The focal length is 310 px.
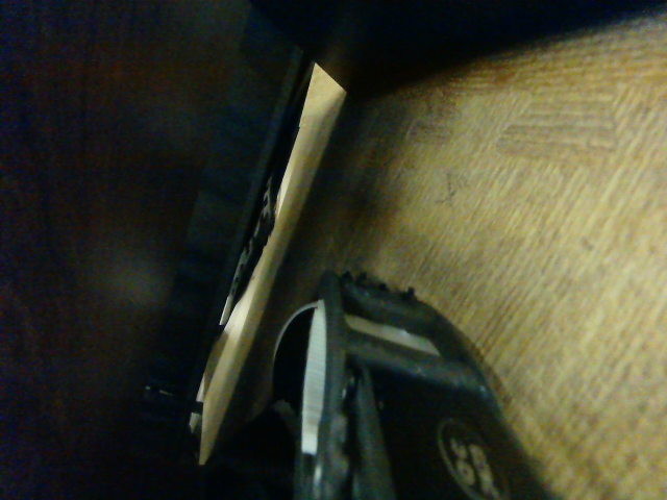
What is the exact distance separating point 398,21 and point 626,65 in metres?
0.094

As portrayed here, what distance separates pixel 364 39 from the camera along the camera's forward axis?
16.6 cm

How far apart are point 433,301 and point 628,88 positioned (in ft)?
0.232

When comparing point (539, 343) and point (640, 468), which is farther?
point (539, 343)

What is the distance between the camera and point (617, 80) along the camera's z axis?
0.221 ft

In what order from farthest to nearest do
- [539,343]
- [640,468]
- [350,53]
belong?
[350,53] > [539,343] > [640,468]

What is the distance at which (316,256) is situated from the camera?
0.219m

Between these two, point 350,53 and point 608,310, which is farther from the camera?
point 350,53

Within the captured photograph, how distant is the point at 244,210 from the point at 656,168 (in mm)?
461

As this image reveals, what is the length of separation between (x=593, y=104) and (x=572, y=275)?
0.136 feet

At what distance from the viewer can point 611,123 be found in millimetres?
66

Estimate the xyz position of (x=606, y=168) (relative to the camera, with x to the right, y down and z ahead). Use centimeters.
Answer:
(6.2, -1.2, 6.4)

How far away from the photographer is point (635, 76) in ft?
0.210

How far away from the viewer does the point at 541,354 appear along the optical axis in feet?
0.209

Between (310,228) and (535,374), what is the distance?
0.200 metres

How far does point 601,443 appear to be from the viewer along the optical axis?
5.0 centimetres

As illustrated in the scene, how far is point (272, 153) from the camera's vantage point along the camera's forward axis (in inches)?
18.17

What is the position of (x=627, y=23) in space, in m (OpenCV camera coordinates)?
(0.073, -0.047, 0.068)

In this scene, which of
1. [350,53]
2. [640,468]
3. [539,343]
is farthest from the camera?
[350,53]

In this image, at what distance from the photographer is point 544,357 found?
63mm

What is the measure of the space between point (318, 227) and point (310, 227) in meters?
0.024

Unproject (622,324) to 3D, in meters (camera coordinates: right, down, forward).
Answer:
(0.054, 0.018, 0.053)
